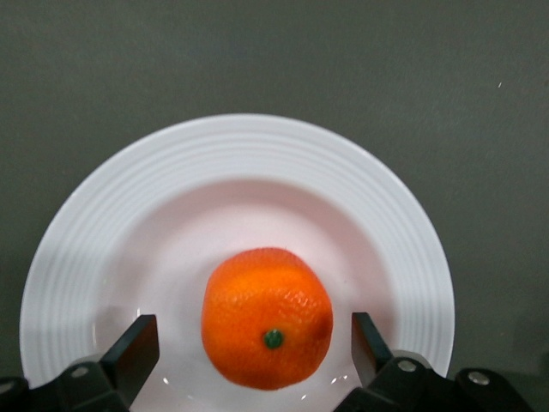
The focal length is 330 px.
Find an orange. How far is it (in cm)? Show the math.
Pixel: (268, 318)
Endpoints: (267, 248), (267, 389)
Size in pixels = 389 - 248 = 141 px
Real size ≈ 6.4 cm
Distance = focal length · real size / size in pixels = 330 · 6.4 / 141 = 15.0 cm
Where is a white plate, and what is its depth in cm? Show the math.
Pixel: (208, 189)
Endpoints: (32, 264), (445, 262)
Size in pixels = √((445 - 32)² + (264 - 262)²) = 413 px
Real size ≈ 20.7 cm
Distance = focal length · real size / size in pixels = 330 · 20.7 / 413 = 16.5 cm
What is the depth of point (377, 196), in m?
0.172
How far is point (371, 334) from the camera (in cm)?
12.7
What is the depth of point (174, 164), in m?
0.163
